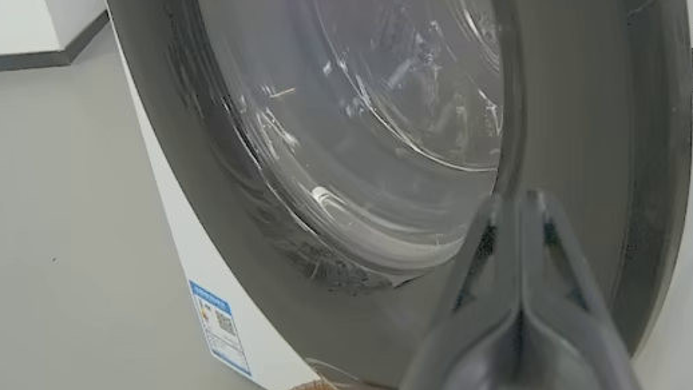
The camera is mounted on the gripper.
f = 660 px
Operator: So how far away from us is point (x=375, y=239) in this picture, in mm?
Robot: 465 millimeters.
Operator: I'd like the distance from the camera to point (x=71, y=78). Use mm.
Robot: 1615 millimeters.
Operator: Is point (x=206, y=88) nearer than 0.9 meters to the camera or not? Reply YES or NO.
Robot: YES.
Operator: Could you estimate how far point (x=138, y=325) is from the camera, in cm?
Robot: 89.1 centimeters.
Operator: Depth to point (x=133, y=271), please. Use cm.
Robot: 97.7 centimeters.
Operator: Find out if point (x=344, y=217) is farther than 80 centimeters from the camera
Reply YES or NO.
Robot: NO.
